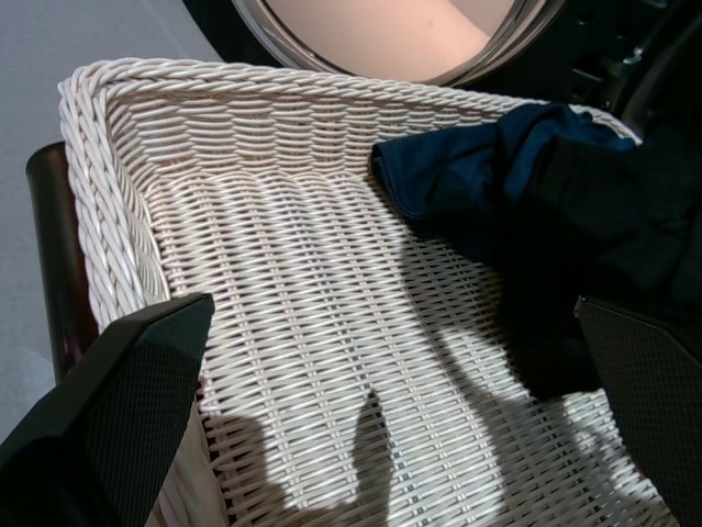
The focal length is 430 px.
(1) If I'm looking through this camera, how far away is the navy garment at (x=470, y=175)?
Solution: 0.313 metres.
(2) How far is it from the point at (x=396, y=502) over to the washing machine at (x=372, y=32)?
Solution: 0.366 metres.
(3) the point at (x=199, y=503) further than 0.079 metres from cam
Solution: Yep.
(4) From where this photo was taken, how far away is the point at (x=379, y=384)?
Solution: 0.231 metres.
